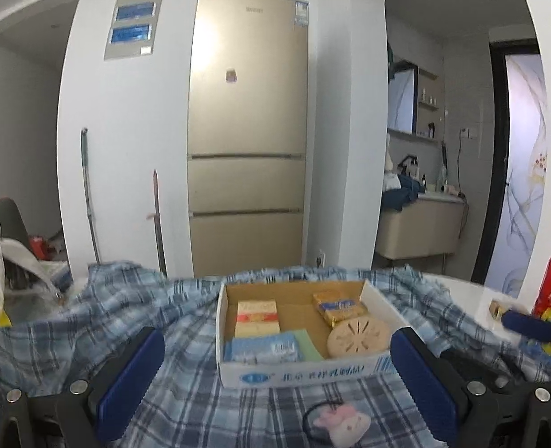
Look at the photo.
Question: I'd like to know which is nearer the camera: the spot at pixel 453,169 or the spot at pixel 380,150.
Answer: the spot at pixel 380,150

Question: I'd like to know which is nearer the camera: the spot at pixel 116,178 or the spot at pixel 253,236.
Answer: the spot at pixel 253,236

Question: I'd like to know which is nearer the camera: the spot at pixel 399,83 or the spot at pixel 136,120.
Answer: the spot at pixel 136,120

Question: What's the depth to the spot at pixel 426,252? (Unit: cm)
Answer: approximately 164 centimetres

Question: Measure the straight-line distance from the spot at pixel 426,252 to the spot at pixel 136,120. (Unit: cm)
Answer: approximately 204 centimetres

